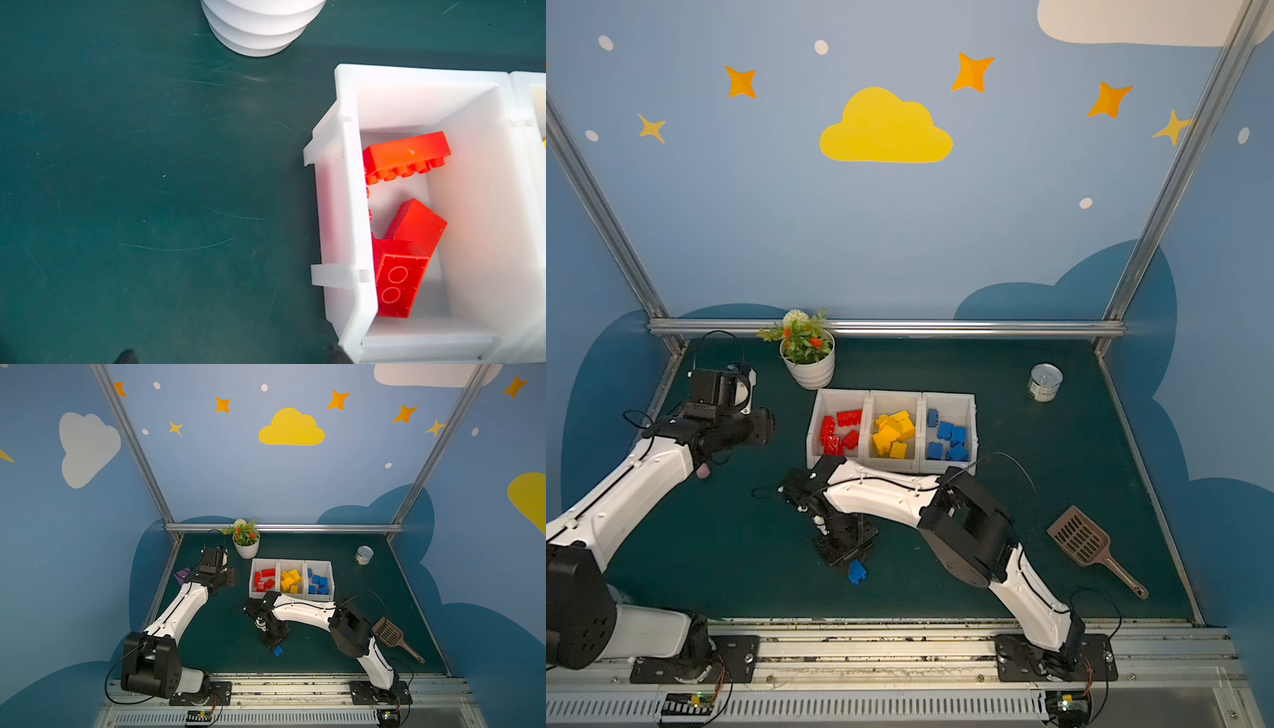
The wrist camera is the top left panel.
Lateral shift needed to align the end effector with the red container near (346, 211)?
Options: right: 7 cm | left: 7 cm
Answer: right: 7 cm
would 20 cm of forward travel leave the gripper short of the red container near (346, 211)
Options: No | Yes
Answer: No
